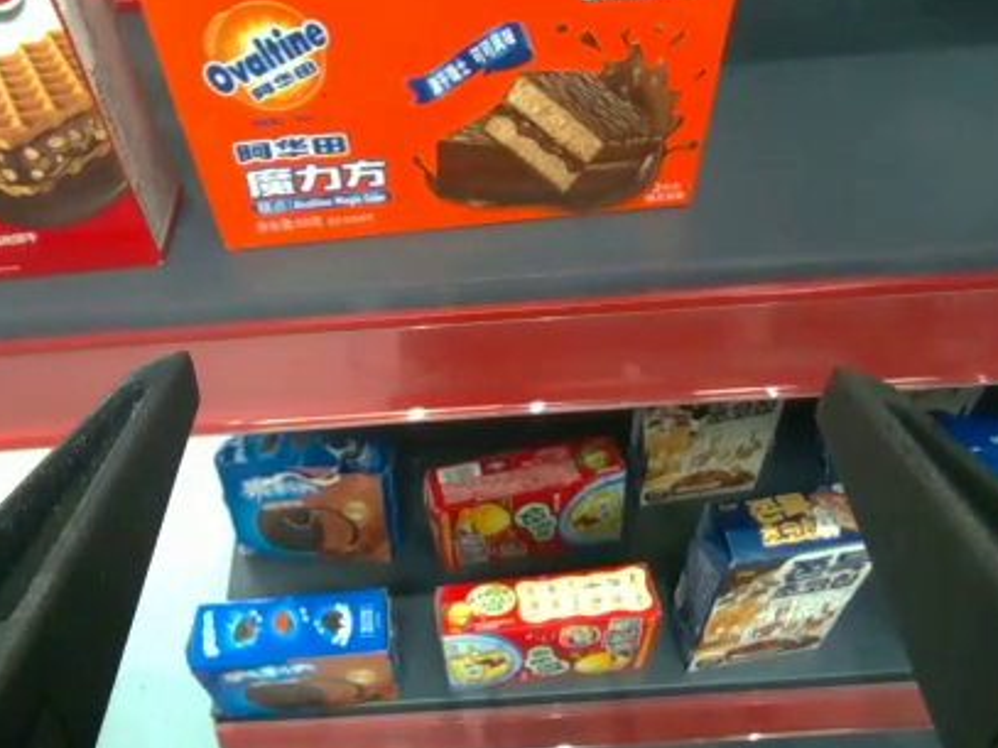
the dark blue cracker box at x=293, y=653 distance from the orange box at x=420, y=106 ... 36.0 cm.
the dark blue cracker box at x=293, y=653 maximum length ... 12.8 cm.
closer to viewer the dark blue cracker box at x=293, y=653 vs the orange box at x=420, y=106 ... The orange box.
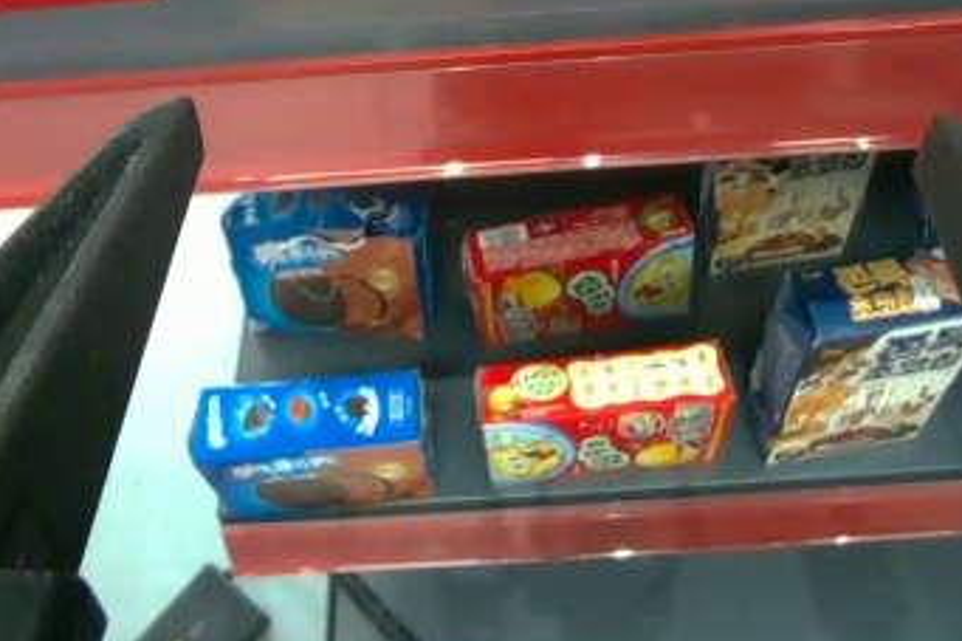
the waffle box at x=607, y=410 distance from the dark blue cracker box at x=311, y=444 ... 16.3 cm.
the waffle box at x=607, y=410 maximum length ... 14.2 cm.
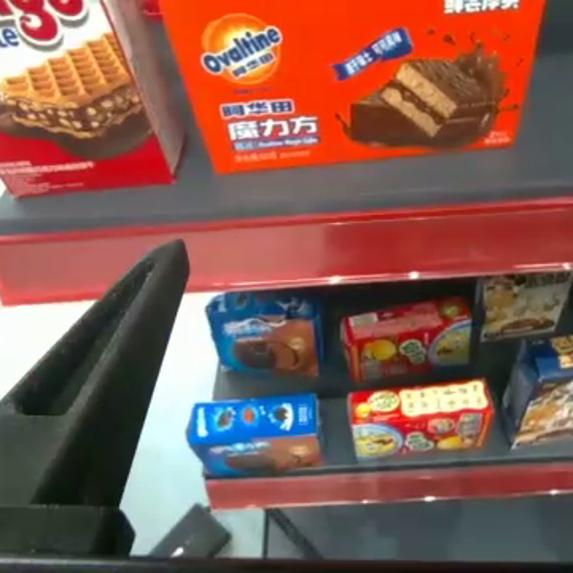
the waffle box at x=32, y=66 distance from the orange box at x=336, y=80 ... 13.5 cm.
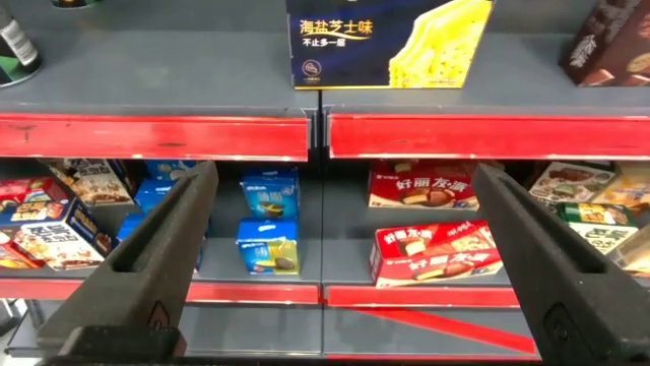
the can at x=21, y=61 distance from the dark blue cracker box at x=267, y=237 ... 36.0 cm.
